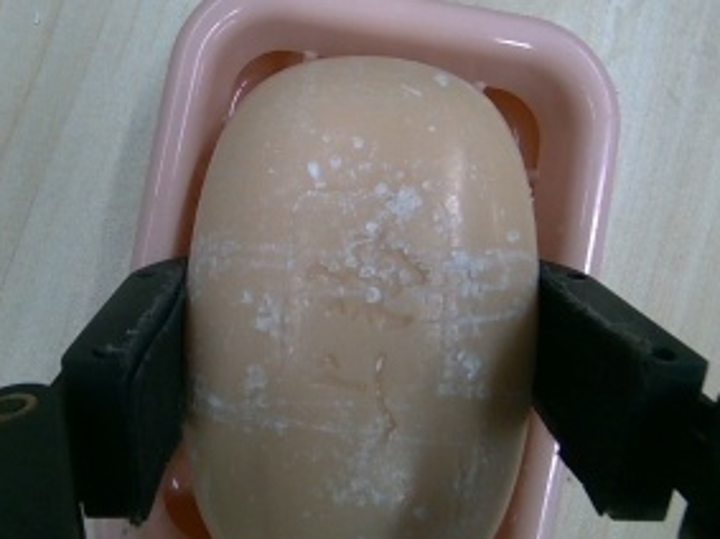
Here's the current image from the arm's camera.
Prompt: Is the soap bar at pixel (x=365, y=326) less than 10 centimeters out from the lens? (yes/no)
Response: Yes

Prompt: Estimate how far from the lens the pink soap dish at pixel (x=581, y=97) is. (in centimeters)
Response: About 11.1 centimeters

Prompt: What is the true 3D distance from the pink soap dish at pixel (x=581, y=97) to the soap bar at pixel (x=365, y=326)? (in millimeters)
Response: About 69 millimeters

